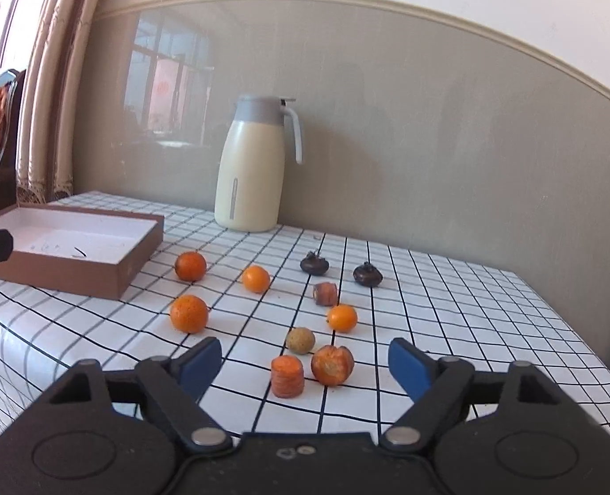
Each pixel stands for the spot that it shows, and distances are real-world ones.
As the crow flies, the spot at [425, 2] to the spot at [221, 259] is 732 mm.
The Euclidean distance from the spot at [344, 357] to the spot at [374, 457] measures 225 mm.
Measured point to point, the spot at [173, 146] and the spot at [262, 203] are 324 mm apart.
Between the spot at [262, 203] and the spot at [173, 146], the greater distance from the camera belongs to the spot at [173, 146].
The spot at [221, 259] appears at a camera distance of 507 mm.
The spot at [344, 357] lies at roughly 268 mm from the camera.
